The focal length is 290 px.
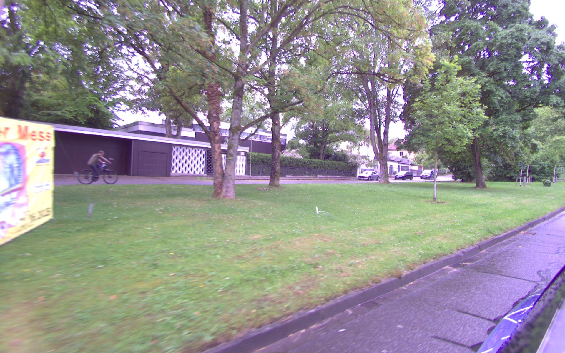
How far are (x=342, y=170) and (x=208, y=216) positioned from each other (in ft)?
131

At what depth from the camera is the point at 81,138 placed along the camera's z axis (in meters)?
22.8

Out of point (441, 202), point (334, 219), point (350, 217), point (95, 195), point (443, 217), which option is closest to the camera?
point (334, 219)

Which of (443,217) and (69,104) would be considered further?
(69,104)

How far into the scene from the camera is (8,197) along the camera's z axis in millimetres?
4401

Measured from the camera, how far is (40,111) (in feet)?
76.2

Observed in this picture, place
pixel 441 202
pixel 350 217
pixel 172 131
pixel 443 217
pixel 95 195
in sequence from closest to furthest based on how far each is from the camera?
pixel 350 217 → pixel 443 217 → pixel 95 195 → pixel 441 202 → pixel 172 131

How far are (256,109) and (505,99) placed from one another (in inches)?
657

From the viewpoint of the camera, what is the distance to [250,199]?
10.1m

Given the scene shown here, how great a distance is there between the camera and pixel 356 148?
5834 cm

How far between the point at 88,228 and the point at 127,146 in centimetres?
2194

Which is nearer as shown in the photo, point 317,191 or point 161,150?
point 317,191

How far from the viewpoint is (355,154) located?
47.3 m

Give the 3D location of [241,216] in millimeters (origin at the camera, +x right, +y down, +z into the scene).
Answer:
(-898, 987, 7001)

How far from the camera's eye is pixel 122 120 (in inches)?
1168

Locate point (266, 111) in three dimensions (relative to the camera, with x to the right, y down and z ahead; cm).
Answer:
(-44, -213, 1051)

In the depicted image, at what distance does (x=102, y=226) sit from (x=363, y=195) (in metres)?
10.8

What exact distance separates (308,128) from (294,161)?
880 centimetres

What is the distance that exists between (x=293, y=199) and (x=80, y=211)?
6.86m

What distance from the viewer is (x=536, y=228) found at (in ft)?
28.8

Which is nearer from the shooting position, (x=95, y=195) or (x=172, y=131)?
(x=95, y=195)

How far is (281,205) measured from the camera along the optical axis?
9.15m

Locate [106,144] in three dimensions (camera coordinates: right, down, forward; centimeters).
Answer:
(-1417, -224, 2400)
